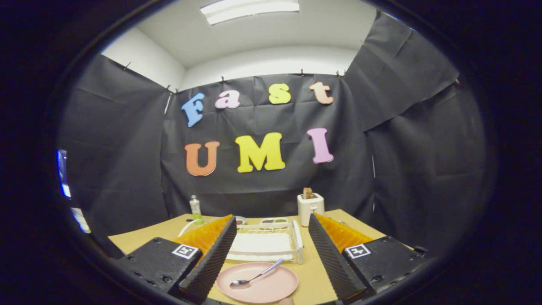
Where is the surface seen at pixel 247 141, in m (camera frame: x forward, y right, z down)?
(1.092, -0.183, -0.095)

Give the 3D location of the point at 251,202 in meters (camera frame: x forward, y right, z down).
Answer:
(0.979, -0.142, 0.413)

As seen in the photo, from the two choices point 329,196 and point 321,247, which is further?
point 329,196

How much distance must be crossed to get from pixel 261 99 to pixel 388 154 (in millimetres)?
1119

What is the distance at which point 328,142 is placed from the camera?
3.465ft

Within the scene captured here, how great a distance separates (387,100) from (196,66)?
8.169ft

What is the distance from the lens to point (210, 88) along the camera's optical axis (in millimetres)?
1213

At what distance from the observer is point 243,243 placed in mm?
443

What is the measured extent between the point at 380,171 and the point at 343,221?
587 millimetres

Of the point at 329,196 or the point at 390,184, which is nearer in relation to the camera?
the point at 390,184

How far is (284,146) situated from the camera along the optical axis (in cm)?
107.3

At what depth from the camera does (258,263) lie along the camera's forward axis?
28.9cm

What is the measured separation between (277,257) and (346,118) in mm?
1218

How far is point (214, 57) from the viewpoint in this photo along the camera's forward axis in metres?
1.659

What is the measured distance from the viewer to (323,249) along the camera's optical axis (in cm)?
8.3

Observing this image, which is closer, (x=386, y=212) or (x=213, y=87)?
(x=386, y=212)

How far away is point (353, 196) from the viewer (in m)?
0.942
